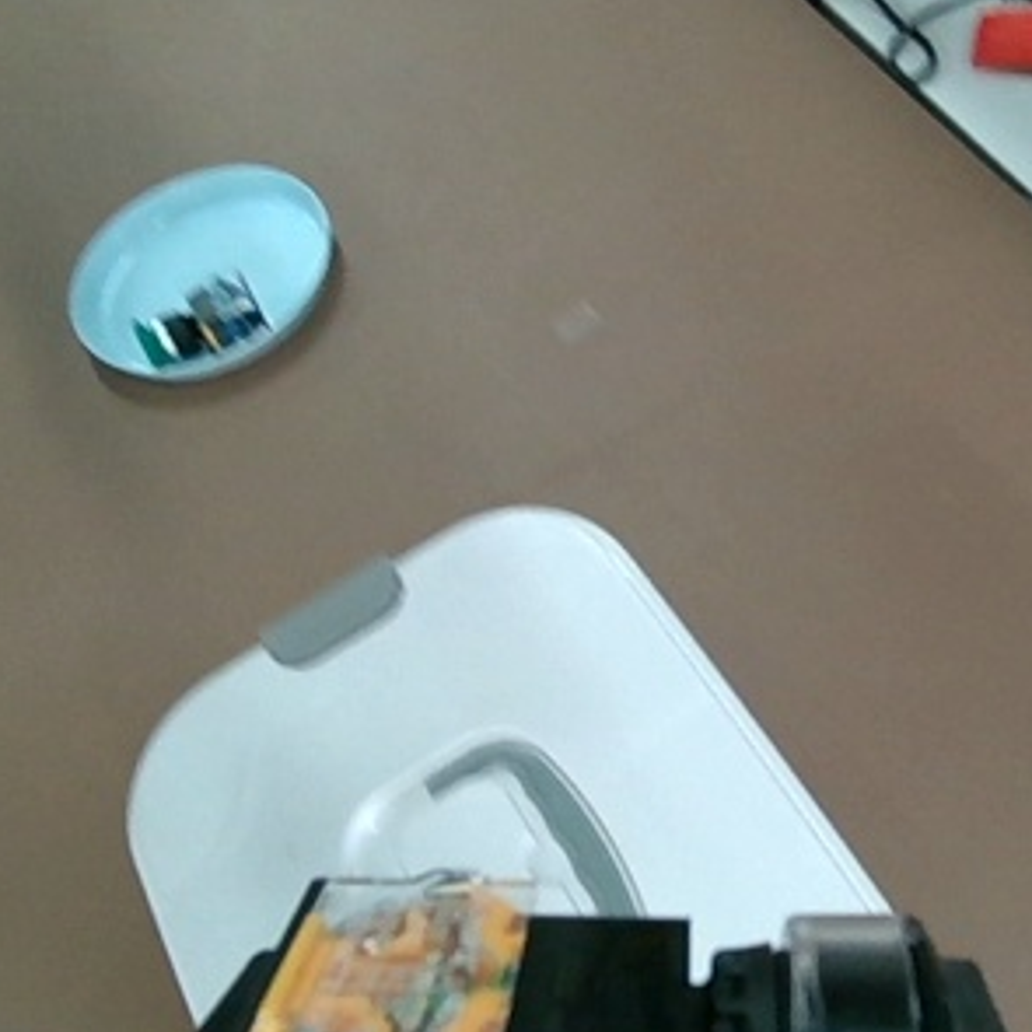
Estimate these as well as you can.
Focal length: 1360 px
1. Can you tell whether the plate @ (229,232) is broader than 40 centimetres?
no
